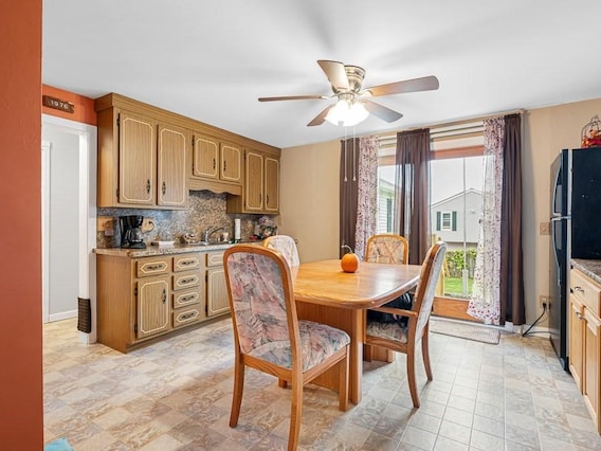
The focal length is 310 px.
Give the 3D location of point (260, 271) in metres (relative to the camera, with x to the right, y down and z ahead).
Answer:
(-0.18, 0.22, 1.45)

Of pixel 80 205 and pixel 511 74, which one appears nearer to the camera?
pixel 511 74

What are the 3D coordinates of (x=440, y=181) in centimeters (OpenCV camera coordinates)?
(171, -53, 368)

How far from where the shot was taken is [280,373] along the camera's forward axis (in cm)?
156

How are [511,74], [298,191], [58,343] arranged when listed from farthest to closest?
[298,191], [58,343], [511,74]

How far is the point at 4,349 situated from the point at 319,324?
1.49m

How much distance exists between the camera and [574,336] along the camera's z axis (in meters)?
2.04

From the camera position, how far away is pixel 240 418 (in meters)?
1.83

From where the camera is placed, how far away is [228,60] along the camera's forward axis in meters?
2.31

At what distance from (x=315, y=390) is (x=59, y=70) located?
122 inches

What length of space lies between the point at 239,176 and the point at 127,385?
2776 millimetres

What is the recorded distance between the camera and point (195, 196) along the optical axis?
4.07m

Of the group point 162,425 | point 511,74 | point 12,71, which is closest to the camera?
point 12,71

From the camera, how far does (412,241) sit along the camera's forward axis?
11.8ft

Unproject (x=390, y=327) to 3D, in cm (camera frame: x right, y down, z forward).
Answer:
(59, 67, 198)

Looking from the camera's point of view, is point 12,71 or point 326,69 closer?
point 12,71

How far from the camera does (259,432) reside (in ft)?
5.57

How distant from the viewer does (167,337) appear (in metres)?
3.13

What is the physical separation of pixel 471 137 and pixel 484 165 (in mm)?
427

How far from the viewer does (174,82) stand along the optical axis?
2.69 m

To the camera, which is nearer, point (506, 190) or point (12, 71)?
point (12, 71)

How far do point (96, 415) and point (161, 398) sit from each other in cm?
35

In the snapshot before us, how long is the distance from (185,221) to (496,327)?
12.4 ft
